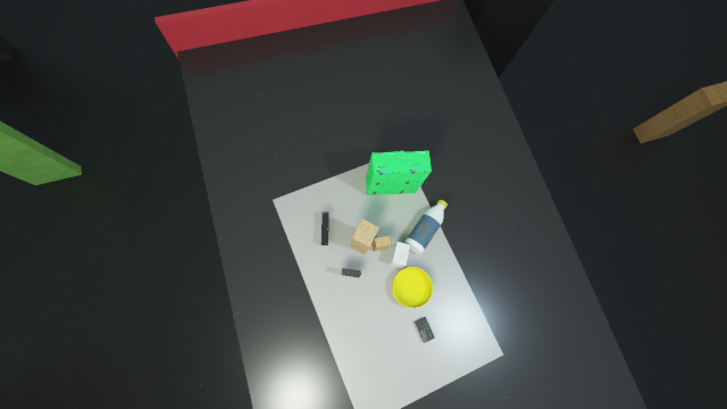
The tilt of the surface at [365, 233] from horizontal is 0°.
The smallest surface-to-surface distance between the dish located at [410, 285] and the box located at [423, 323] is 3.3 cm.
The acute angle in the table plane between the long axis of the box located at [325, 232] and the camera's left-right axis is 90°.
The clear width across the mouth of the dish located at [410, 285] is 11.4 cm.
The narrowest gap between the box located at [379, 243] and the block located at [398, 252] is 1.7 cm.
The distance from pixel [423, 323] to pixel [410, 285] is 11.0 cm.
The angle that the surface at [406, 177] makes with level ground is 90°.
